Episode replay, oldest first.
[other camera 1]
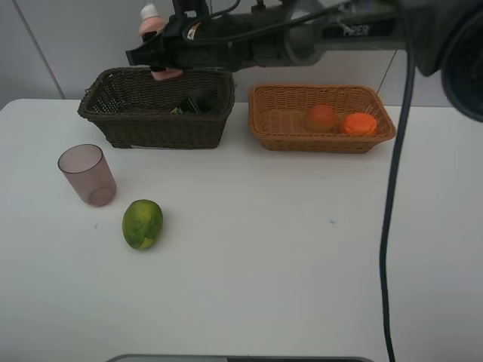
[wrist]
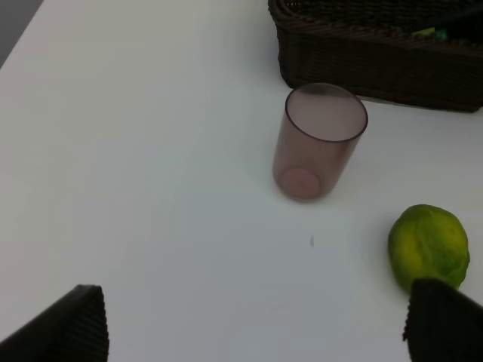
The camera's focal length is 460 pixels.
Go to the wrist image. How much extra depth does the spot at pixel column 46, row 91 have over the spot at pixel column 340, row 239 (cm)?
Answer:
6.8 centimeters.
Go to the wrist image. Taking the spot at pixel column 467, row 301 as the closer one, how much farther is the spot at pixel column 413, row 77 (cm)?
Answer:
38.5 centimeters.
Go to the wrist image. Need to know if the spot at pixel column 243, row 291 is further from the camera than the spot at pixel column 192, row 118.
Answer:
No.
